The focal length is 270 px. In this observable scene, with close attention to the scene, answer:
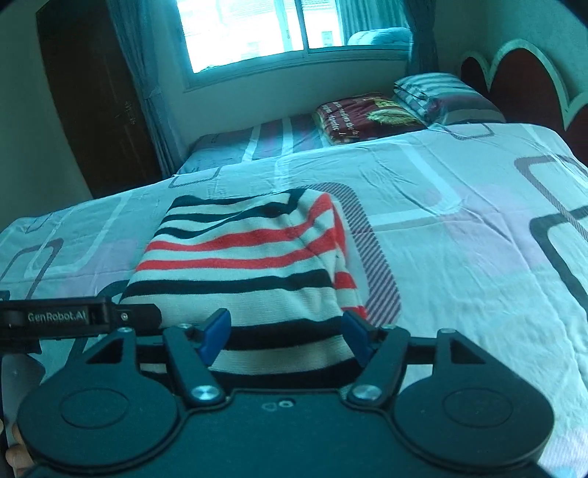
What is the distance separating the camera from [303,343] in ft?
0.573

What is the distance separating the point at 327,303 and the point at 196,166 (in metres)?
1.328

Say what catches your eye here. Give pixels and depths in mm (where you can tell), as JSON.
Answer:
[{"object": "striped pillow", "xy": [445, 95], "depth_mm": 1039}, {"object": "window", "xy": [257, 28]}, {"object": "dark wardrobe", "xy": [92, 92], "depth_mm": 1443}, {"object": "bedsheet", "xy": [460, 239], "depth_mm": 258}]

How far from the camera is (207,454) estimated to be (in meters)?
0.038

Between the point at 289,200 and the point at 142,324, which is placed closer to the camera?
the point at 142,324

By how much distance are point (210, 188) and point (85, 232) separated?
28.3 cm

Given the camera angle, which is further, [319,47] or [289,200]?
[319,47]

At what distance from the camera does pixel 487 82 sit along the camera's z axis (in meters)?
1.131

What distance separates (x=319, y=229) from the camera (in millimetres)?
243

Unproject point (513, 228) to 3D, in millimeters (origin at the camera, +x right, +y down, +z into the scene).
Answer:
(274, -26, 249)

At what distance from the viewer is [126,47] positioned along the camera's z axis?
1188 millimetres

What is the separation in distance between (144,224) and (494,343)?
1.599 feet

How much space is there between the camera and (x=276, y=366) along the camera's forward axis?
172 millimetres

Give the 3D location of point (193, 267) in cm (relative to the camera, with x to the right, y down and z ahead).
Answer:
(-8.4, 1.5, 23.0)

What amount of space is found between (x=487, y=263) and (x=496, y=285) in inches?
1.14

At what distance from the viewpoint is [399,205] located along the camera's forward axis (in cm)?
32.3

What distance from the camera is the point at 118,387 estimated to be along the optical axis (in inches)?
2.02

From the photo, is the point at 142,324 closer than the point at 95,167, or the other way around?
the point at 142,324
